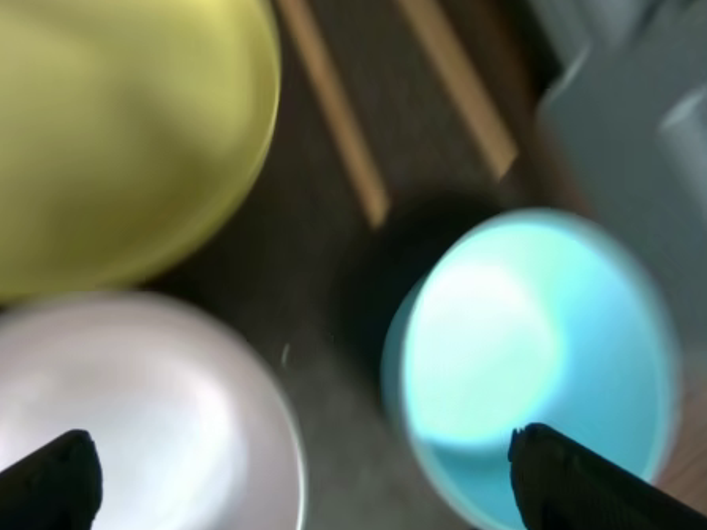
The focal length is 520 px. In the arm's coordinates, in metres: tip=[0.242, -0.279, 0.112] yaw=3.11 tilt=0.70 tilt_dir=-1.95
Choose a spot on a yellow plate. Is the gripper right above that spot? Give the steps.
Yellow plate: pixel (32, 128)
Spot straight below the gripper: (227, 417)
Offset right in the image ≈ -0.078 m
Offset up in the image ≈ 0.109 m
Image right, in the arm's axes = (cos(yaw), sin(yaw)) = (cos(3.11), sin(3.11)) = (-1.000, 0.032)
Image up, in the arm's axes = (-sin(yaw), cos(yaw)) = (-0.032, -1.000)
Move = offset right · image right + offset up · image up = -0.078 · (-1.000, 0.032) + 0.109 · (-0.032, -1.000) = (0.075, -0.111) m
Goal = tip + move = (0.242, -0.279) + (0.075, -0.111) = (0.317, -0.390) m
Distance to move = √(0.075² + (-0.111)²) = 0.134 m
Lined up (within 0.02 m)? 0.134 ≥ 0.02, so no
